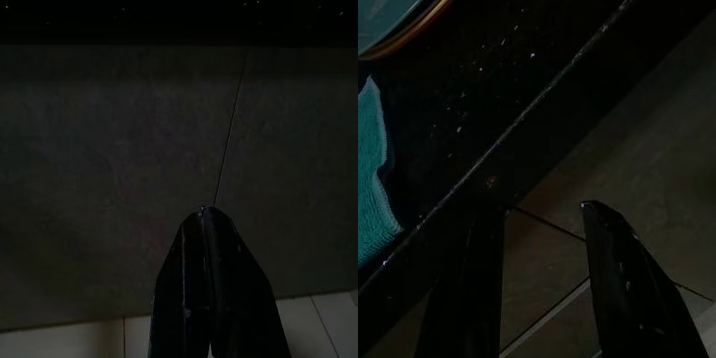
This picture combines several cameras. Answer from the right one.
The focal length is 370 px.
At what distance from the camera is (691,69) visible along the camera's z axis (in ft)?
0.713

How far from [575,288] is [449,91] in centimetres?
25.2

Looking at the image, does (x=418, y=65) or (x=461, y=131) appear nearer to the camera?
(x=461, y=131)

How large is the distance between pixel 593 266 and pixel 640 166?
0.186 meters

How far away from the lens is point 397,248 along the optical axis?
0.176 m

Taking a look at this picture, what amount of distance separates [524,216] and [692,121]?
0.133m

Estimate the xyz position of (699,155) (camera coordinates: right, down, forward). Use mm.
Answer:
(128, -19, 299)

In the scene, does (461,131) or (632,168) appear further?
(632,168)

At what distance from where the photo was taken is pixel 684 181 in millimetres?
321

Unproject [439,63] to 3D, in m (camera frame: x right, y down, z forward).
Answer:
(-0.059, -0.070, 0.216)

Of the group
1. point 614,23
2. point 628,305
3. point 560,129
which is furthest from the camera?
point 560,129

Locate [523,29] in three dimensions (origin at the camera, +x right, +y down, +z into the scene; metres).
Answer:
(-0.007, -0.074, 0.177)

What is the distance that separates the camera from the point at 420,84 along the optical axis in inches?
8.74

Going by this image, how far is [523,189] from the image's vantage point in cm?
18.6

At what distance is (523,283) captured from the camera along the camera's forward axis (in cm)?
31.4

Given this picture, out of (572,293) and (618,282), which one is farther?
(572,293)

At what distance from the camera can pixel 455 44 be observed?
213 mm

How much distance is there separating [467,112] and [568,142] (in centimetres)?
5.2

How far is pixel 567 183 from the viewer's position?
0.239 m

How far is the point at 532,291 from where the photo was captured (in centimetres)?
33.6

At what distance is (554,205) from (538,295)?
0.437 feet

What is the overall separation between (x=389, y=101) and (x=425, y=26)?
0.056m

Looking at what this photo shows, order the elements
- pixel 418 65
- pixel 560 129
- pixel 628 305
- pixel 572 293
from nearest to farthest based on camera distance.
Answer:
pixel 628 305 → pixel 560 129 → pixel 418 65 → pixel 572 293
